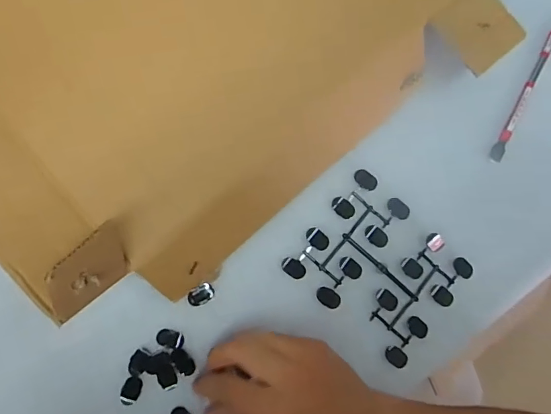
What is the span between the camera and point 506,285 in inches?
23.97

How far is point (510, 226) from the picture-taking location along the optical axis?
57.3 cm

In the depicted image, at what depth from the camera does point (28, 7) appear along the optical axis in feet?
1.058

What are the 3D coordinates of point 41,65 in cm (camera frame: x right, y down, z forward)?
(-16.2, -9.8, 31.8)

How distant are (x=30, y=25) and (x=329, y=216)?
0.254 meters

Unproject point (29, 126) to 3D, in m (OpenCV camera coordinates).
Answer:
(-0.162, -0.053, 0.302)

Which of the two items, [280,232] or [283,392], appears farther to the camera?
[280,232]

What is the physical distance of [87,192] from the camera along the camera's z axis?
0.978 ft

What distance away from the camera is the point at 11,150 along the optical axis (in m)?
0.290

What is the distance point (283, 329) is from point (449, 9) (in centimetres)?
26.4

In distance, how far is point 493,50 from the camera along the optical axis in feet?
1.111

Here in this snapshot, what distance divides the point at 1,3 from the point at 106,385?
0.275 metres

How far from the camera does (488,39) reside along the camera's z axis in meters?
0.337

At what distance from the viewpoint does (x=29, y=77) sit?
1.027ft

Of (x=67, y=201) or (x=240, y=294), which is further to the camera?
(x=240, y=294)

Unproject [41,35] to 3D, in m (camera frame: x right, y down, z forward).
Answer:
(-0.164, -0.120, 0.322)

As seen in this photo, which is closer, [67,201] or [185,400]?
[67,201]

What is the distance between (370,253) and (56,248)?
22.1 centimetres

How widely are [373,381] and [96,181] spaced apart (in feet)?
0.810

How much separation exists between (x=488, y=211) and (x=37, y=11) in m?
0.529

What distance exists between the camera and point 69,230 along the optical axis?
285 millimetres
